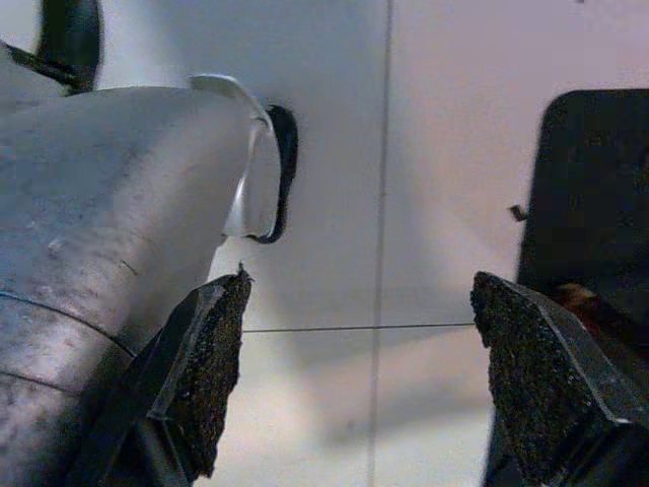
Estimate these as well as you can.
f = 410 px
Prompt: At what distance from the camera does the spot at column 77, row 188 appear, in mm? Number only.
Response: 96

Prompt: For my depth test, please say which of the spot at column 509, row 268 and the spot at column 376, row 60 is the farther object.
Response: spot at column 509, row 268

Prompt: Quick one: depth of the spot at column 589, row 344, in mm? Number only.
Response: 77

Prompt: What's the z-distance of the spot at column 53, row 418 from the camera, in mm? Number only.
Response: 71

Prompt: Which one is deeper in the image, the spot at column 77, row 359 or the spot at column 154, row 220?
Response: spot at column 154, row 220

